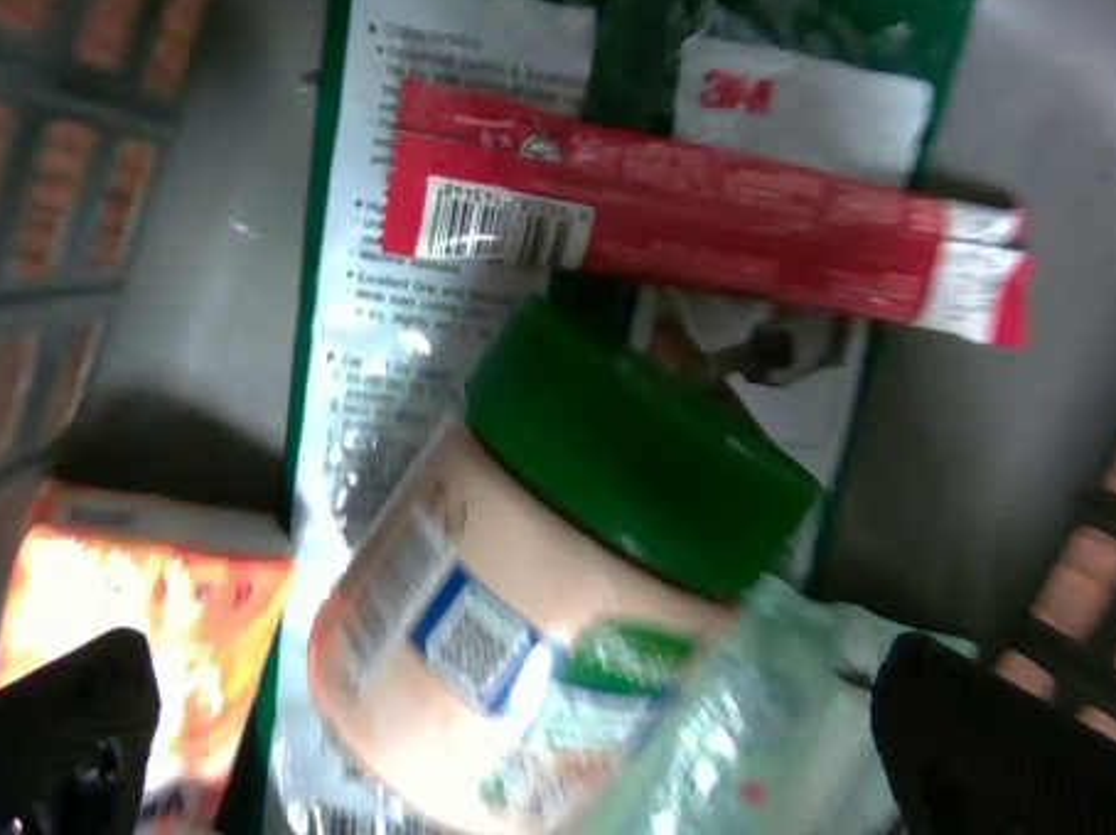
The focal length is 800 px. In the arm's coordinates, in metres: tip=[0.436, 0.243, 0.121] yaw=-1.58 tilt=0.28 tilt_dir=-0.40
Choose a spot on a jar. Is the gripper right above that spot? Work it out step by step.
Jar: pixel (593, 512)
Where the gripper would land: (483, 569)
Gap right in the image ≈ 0.017 m
Gap up in the image ≈ 0.010 m
Image right, in the arm's axes = (cos(yaw), sin(yaw)) = (cos(-1.58), sin(-1.58)) = (-0.009, -1.000)
Image up, in the arm's axes = (-sin(yaw), cos(yaw)) = (1.000, -0.009)
Move = gap right × image right + gap up × image up = 0.017 × (-0.009, -1.000) + 0.010 × (1.000, -0.009) = (0.010, -0.017) m
Target = tip + move = (0.436, 0.243) + (0.010, -0.017) = (0.446, 0.226) m
Distance to move = √(0.010² + (-0.017)²) = 0.01972 m
Lined up (within 0.02 m)? 0.01972 < 0.02, so yes
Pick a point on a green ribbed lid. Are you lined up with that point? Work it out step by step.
Green ribbed lid: pixel (637, 455)
Where the gripper would land: (483, 569)
Gap right in the image ≈ 0.023 m
Gap up in the image ≈ 0.019 m
Image right, in the arm's axes = (cos(yaw), sin(yaw)) = (cos(-1.58), sin(-1.58)) = (-0.009, -1.000)
Image up, in the arm's axes = (-sin(yaw), cos(yaw)) = (1.000, -0.009)
Move = gap right × image right + gap up × image up = 0.023 × (-0.009, -1.000) + 0.019 × (1.000, -0.009) = (0.019, -0.023) m
Target = tip + move = (0.436, 0.243) + (0.019, -0.023) = (0.455, 0.220) m
Distance to move = √(0.019² + (-0.023)²) = 0.030 m
Lined up (within 0.02 m)? 0.030 ≥ 0.02, so no
